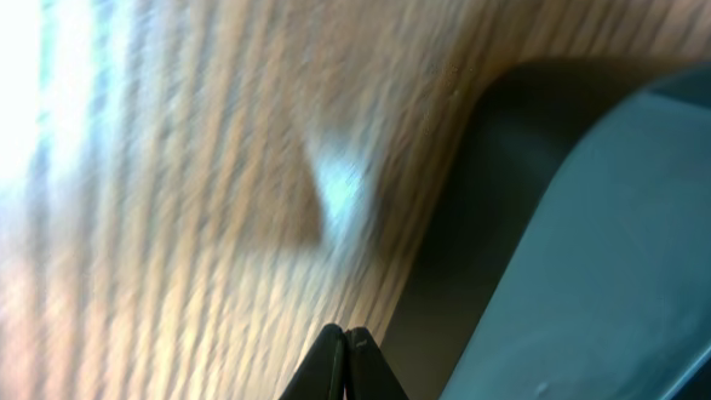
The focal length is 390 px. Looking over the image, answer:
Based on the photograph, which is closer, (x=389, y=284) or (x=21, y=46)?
(x=21, y=46)

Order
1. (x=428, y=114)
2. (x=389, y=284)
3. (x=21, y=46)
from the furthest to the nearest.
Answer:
(x=389, y=284)
(x=428, y=114)
(x=21, y=46)

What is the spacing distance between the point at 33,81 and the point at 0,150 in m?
0.018

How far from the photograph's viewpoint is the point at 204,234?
0.343ft

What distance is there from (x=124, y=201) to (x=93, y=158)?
0.041ft

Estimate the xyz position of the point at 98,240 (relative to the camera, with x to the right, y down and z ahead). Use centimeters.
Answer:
(-6.6, 1.0, 9.9)

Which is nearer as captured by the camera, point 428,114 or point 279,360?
point 428,114

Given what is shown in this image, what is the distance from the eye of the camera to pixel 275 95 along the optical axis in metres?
0.091

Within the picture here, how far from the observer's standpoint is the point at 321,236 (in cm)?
11.3

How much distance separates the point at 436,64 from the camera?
3.80 inches

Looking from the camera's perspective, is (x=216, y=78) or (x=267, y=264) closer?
(x=216, y=78)

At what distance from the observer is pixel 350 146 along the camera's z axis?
102 mm

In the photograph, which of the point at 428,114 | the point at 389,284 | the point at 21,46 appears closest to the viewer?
the point at 21,46

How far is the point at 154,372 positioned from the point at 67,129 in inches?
3.21

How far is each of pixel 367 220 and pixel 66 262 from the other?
0.081 m

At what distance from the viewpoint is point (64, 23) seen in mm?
76

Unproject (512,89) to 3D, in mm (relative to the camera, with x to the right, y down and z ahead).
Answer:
(41, -29, 103)

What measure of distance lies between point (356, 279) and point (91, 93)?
0.277ft

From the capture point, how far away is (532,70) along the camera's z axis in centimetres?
10.2

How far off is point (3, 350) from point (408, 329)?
12.2 centimetres

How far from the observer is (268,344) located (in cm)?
12.9

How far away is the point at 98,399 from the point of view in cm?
12.5

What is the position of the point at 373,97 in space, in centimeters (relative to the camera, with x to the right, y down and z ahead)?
(0.4, -2.5, 9.7)
